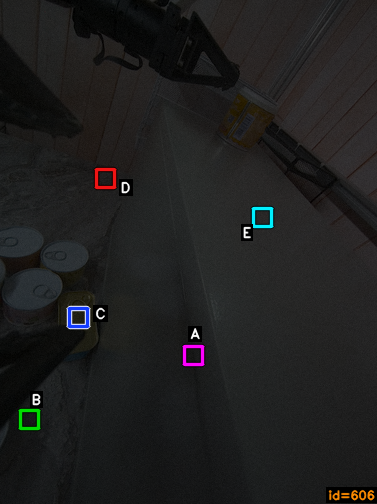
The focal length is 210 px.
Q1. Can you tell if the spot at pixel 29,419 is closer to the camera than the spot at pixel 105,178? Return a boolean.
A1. true

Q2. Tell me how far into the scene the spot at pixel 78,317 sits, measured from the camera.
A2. 365 mm

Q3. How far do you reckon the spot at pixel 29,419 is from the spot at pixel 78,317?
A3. 130 mm

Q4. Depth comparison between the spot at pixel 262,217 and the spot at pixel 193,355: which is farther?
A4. the spot at pixel 262,217

